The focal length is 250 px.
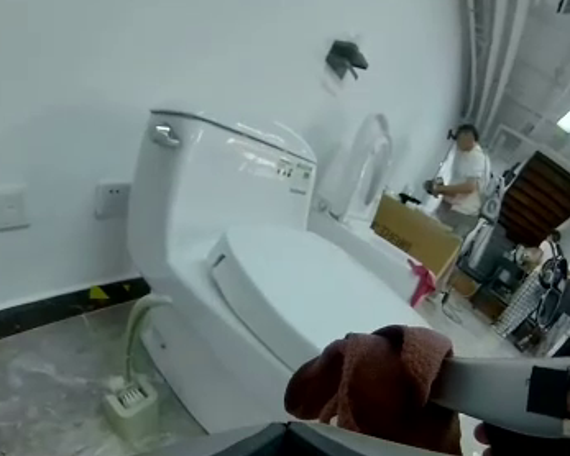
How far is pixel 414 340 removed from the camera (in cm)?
10.0

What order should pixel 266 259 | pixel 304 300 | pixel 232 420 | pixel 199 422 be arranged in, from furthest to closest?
pixel 199 422, pixel 232 420, pixel 266 259, pixel 304 300

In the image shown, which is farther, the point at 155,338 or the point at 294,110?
the point at 294,110

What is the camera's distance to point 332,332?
260 millimetres

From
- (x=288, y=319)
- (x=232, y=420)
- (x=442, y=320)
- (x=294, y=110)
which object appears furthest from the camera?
(x=442, y=320)

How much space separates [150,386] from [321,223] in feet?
3.178

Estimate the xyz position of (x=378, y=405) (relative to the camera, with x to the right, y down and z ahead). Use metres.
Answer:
(0.044, 0.079, 0.089)

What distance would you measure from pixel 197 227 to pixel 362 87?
4.126 feet

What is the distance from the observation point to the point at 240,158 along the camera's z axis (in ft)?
1.603

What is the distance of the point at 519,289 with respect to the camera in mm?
2454

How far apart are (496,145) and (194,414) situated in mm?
5691

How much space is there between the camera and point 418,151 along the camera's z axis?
2709 millimetres

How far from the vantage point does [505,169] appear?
3998mm

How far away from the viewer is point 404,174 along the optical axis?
8.987ft

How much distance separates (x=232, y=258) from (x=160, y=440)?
0.464m

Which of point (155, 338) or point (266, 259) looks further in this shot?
point (155, 338)

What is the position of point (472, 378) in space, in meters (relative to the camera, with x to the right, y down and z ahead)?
(0.086, 0.062, 0.081)

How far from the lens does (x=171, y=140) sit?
376 mm

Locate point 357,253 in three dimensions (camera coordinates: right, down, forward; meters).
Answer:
(0.321, 0.105, 1.081)

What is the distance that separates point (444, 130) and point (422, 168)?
71.6 cm

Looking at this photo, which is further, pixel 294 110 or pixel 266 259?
pixel 294 110

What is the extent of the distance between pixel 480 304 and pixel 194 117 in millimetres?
4368

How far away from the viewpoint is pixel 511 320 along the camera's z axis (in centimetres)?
238.2
